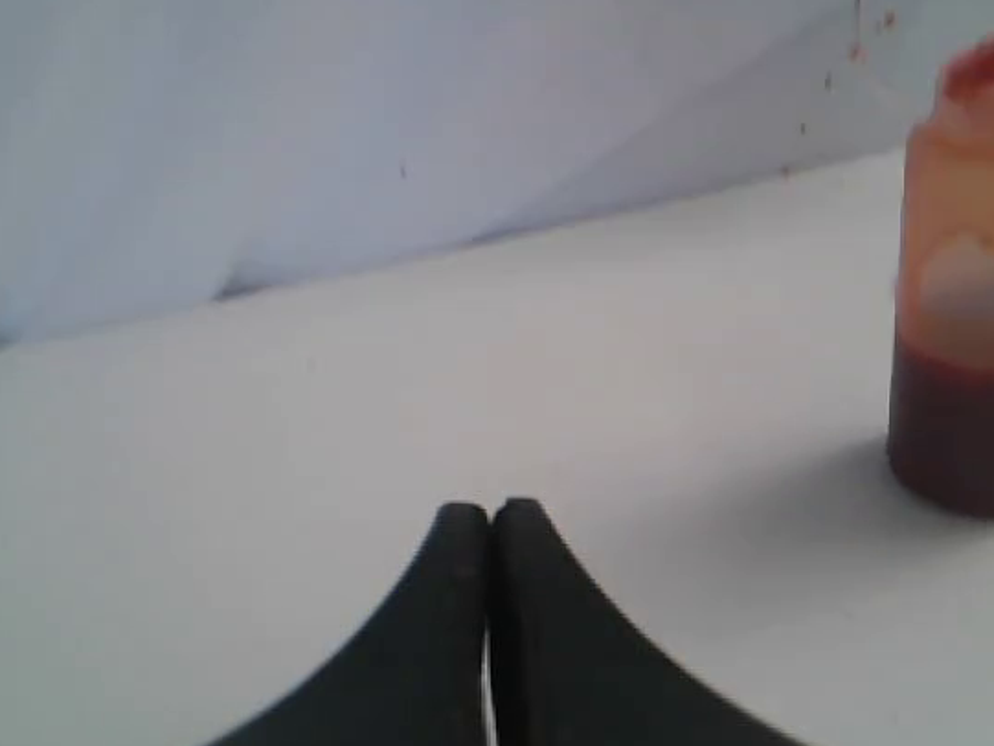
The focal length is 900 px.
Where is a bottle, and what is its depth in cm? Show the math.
Position in the image: (983, 375)
Edges: (981, 45), (981, 517)
Size in pixels = 517 - 45 = 472 px
Physical size ~ 17.9 cm
Depth = focal length * physical size / size in pixels = 900 * 17.9 / 472 = 34.1 cm
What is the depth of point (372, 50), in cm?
57.0
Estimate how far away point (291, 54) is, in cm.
56.4
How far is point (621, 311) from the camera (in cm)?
54.0
